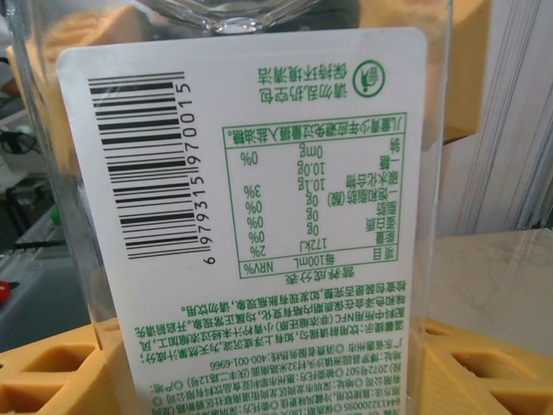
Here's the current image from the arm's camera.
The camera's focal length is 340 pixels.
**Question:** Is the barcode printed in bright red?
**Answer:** No, the barcode is printed in black.

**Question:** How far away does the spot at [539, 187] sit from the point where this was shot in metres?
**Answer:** ~0.772m.

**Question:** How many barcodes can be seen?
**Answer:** Just one

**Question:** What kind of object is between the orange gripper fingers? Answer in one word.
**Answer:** Bottle

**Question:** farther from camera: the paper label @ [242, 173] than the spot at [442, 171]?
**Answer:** No.

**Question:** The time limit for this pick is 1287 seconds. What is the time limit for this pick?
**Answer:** 1287 seconds

